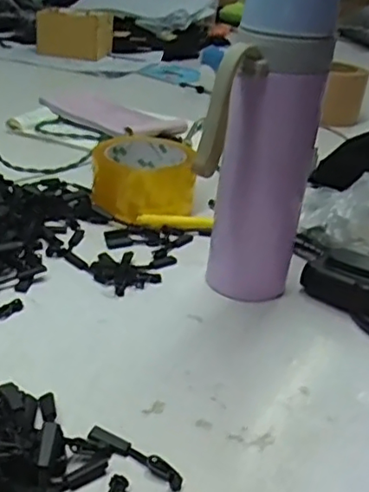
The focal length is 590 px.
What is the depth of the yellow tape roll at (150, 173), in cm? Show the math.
Endpoints: (92, 179), (196, 179)
True size: about 10.3 cm
Apparent size = 196 - 92 = 104 px
Distance from the camera = focal length * true size / apparent size = 590 * 10.3 / 104 = 58.4 cm
